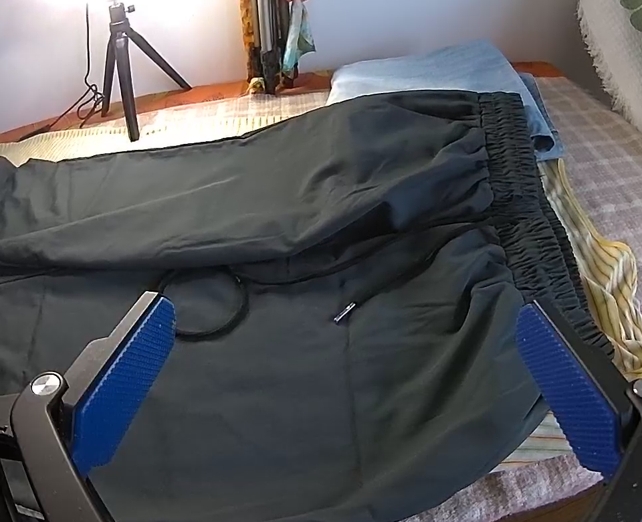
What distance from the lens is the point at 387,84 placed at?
0.486 m

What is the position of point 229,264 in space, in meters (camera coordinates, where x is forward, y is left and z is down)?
(0.361, 0.080, 0.004)

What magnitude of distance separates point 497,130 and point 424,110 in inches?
3.11

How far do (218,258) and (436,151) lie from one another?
0.732ft

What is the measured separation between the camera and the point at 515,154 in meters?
0.352

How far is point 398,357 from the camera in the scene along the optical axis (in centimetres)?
29.2

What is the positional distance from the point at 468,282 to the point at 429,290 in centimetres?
3.1

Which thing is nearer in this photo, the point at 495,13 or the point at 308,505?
the point at 308,505

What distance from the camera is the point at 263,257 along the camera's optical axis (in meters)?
0.350

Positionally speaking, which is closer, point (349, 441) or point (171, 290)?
point (349, 441)

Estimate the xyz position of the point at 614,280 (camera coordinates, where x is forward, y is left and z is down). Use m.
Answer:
(0.304, -0.260, 0.029)

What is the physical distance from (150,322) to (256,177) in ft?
1.052

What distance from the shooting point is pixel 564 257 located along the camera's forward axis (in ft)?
0.981

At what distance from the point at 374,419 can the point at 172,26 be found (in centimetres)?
62.4

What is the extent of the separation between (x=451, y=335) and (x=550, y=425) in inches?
4.03

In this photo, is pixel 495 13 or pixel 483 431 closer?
pixel 483 431

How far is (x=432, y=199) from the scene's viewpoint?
1.128 ft

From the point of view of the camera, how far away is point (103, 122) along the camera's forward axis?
0.584 metres

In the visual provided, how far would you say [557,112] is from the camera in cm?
51.2

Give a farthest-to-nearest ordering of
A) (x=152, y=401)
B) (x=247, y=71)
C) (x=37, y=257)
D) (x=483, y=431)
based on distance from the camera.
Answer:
(x=247, y=71) > (x=37, y=257) > (x=152, y=401) > (x=483, y=431)

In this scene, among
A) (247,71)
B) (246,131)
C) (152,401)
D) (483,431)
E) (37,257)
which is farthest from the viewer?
(247,71)

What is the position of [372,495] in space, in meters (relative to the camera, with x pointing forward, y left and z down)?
(0.216, -0.028, 0.140)

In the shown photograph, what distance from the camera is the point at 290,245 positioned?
34.4 centimetres
